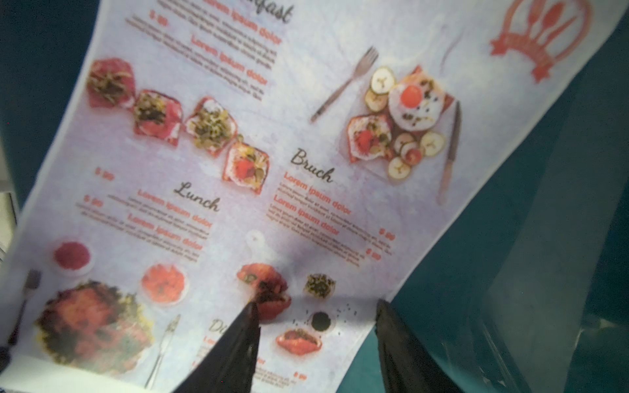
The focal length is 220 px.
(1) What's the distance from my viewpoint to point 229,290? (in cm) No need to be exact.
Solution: 9 cm.
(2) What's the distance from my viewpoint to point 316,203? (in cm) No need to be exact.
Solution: 8 cm.
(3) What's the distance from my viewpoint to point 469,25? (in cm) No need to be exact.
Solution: 7 cm.
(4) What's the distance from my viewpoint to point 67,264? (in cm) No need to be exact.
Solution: 8 cm.
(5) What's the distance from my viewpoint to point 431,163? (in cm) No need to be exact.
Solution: 8 cm.
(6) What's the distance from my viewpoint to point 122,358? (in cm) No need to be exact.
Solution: 9 cm.
